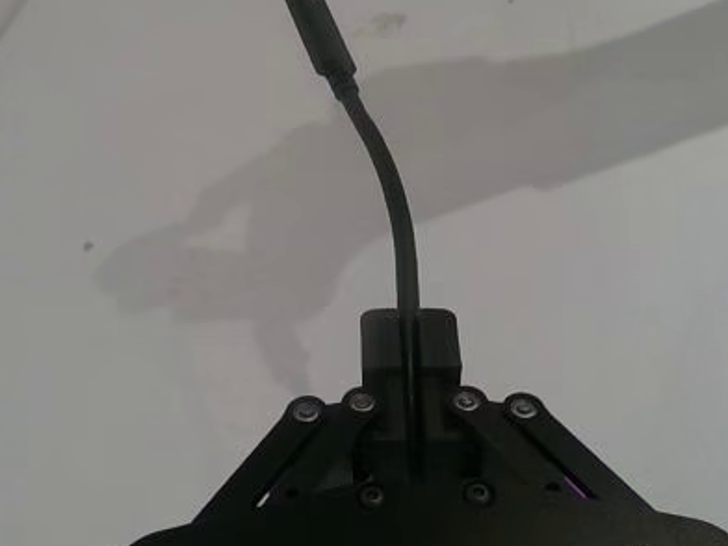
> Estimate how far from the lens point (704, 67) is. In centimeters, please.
about 32.5 centimeters
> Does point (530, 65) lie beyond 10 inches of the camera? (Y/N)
Y
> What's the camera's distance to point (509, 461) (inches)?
about 5.6 inches
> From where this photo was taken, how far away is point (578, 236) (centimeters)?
about 29.7 centimeters
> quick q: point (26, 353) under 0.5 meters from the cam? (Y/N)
Y
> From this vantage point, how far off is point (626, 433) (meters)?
about 0.250 meters
